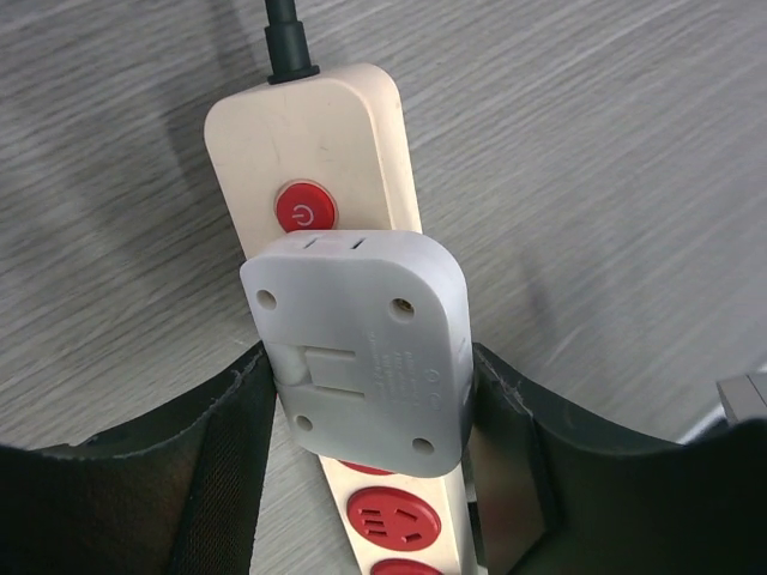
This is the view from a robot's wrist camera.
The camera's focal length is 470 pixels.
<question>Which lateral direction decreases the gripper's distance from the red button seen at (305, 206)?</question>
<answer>left</answer>
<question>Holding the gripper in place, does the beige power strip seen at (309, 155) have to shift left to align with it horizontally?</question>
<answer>no</answer>
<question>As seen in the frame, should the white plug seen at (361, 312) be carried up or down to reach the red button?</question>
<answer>up</answer>
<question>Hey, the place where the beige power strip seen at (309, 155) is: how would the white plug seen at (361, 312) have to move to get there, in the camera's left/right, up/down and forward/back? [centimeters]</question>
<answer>left by 1.2 cm / up by 3.6 cm / forward by 0.6 cm</answer>
